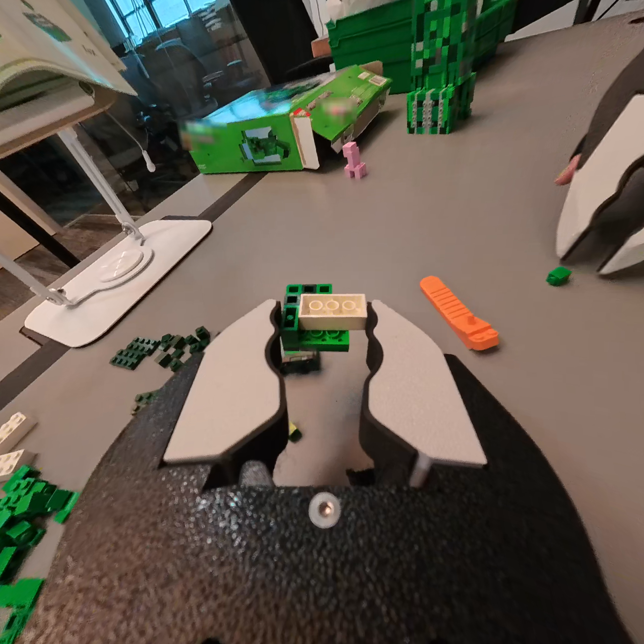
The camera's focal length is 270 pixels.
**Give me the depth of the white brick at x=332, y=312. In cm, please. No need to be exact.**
About 13 centimetres

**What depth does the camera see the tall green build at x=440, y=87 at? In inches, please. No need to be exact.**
About 14 inches

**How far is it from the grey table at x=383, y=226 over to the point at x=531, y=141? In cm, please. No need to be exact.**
About 21 centimetres

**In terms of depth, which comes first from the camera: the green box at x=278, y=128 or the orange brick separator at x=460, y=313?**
The orange brick separator

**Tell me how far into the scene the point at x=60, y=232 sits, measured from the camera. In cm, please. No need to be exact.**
About 280 centimetres

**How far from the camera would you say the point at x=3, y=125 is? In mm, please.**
About 228 millimetres

